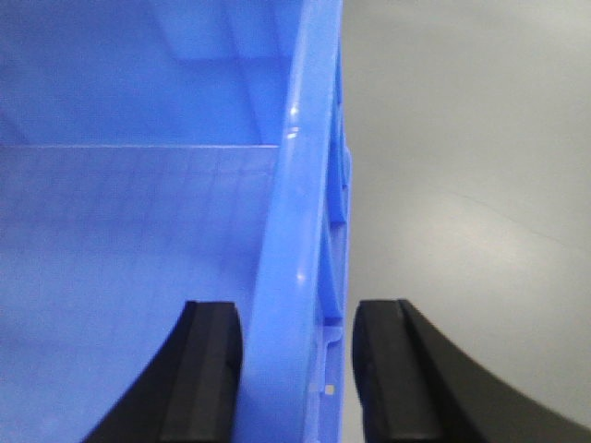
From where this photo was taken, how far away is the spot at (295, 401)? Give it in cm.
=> That's 10.3 cm.
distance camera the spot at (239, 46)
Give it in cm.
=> It's roughly 26.1 cm from the lens.
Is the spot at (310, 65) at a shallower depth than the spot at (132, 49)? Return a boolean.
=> True
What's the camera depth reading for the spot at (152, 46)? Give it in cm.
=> Roughly 26.6 cm.
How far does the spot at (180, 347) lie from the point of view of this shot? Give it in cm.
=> I'd estimate 9.3 cm.
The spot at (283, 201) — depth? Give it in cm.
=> I'd estimate 13.0 cm.
